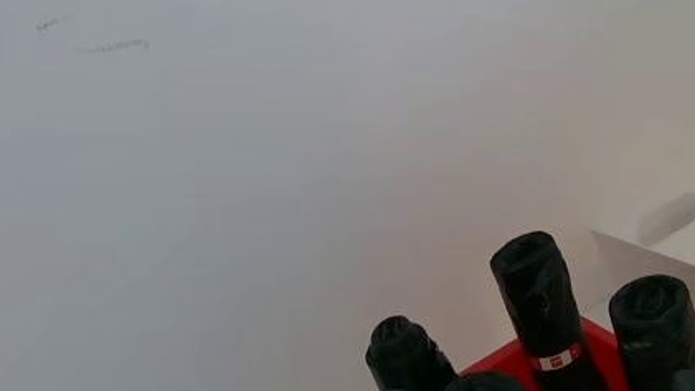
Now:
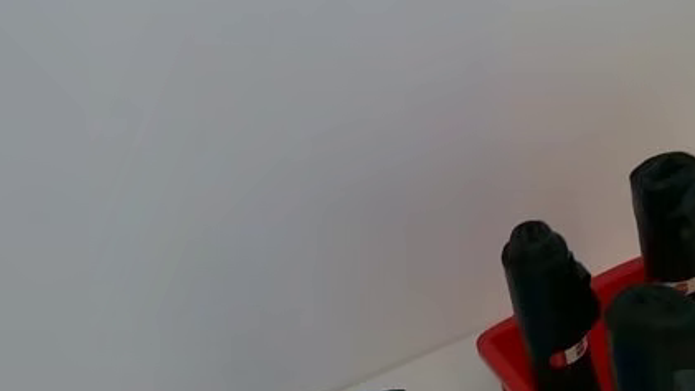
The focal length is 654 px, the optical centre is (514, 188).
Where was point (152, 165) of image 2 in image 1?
[29, 302]
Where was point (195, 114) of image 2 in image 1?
[71, 247]
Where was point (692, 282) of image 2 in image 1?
[566, 355]
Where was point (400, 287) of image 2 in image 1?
[303, 389]
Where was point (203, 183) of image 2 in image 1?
[85, 313]
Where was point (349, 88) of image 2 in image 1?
[227, 203]
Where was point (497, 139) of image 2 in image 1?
[384, 233]
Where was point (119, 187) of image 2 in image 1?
out of view
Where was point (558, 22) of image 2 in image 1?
[430, 117]
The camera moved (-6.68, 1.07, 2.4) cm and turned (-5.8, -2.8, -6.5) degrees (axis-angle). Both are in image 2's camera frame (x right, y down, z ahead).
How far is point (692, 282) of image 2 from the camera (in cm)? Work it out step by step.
Match in image 1: (566, 355)
Lens distortion: small
With the camera's turn undone = (566, 355) rotated by (5.8, 2.8, 6.5) degrees = (582, 293)
Shift in x = 582 - 692 = -110 px
Pixels from centre = 582 - 514 = 68 px
Depth = (focal length × move right - pixels from centre × move ahead) / shift = (654 × (-6.68) - 68 × 2.4) / (-110) = (-4368.72 - 163.2) / (-110) = -4531.92 / (-110) = 41.2 cm
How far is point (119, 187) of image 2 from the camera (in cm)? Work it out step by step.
Match in image 1: out of view, so can't triangulate
Depth ≈ 40.5 cm
